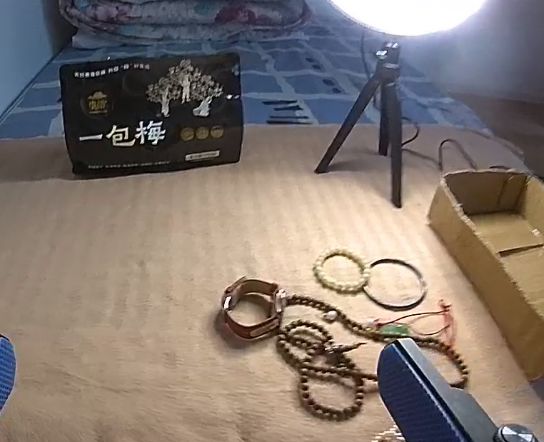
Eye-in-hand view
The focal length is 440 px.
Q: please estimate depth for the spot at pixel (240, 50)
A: Roughly 1.117 m
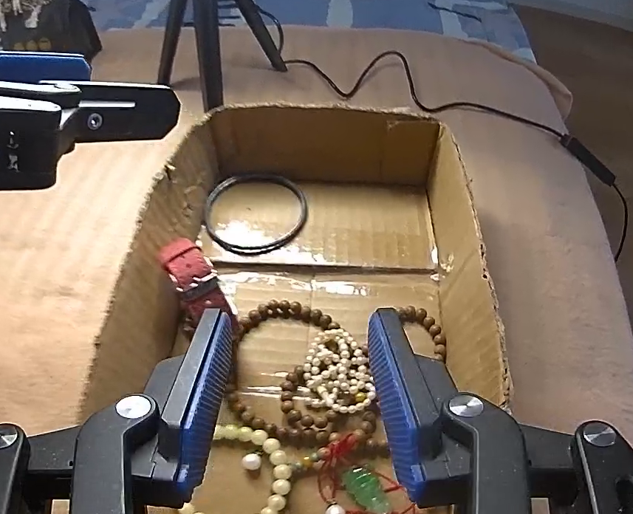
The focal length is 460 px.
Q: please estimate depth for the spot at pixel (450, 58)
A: Roughly 0.452 m
